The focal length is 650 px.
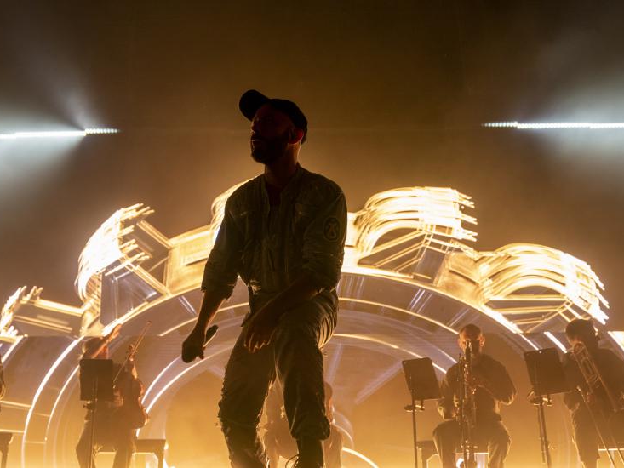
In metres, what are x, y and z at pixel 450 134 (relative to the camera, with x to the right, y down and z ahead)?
(1.59, -1.14, 7.55)

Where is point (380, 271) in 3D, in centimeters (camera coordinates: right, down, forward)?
(71, 39, 678)

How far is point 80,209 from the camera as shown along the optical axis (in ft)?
23.9

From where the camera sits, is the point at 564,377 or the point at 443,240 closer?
the point at 564,377

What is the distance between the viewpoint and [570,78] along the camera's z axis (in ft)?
24.3

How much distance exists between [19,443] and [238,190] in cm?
466

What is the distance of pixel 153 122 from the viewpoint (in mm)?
7535

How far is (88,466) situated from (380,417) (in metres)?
2.59

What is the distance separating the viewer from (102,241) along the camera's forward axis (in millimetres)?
7141

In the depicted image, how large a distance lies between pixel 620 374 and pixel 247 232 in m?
4.86

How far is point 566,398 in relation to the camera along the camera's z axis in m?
6.01

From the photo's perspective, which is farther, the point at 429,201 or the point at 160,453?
the point at 429,201

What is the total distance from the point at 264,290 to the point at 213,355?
4246 mm

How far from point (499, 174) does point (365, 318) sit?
237cm

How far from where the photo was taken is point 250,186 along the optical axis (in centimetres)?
248

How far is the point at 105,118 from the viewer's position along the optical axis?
24.6ft

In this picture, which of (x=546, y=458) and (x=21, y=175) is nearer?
(x=546, y=458)

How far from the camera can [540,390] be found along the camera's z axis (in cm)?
502

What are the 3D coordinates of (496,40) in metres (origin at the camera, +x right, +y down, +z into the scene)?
(2.03, -2.14, 7.30)

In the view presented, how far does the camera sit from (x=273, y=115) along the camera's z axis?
2.32 meters

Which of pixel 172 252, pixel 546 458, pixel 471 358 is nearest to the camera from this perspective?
pixel 546 458

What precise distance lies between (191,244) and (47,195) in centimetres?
192

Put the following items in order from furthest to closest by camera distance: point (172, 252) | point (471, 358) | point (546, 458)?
point (172, 252)
point (471, 358)
point (546, 458)
